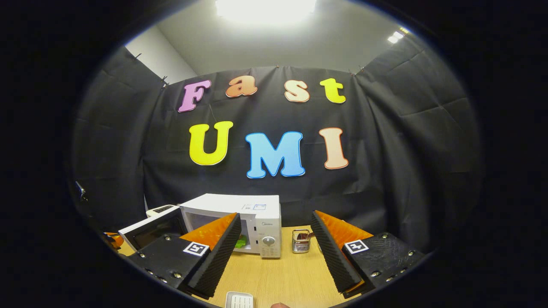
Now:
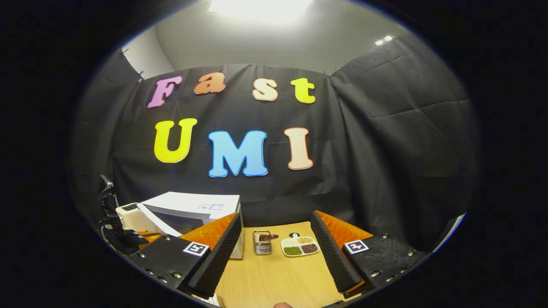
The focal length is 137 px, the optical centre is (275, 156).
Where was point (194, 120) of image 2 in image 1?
[230, 123]
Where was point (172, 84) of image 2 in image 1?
[201, 88]
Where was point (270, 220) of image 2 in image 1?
[306, 220]
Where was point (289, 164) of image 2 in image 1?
[325, 164]
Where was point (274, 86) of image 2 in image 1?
[304, 87]
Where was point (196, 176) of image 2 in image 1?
[235, 177]
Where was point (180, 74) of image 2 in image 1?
[208, 78]
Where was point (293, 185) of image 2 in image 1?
[329, 184]
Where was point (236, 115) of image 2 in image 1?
[271, 117]
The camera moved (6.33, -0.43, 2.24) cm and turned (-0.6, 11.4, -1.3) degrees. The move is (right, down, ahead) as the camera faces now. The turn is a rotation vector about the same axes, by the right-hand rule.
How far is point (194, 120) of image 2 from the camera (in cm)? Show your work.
Match in image 1: (230, 123)
Lens distortion: too large to triangulate
Depth by eye ≈ 74.1 cm
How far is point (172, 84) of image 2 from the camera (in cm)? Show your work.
Match in image 1: (201, 88)
Lens distortion: too large to triangulate
Depth by eye ≈ 70.2 cm
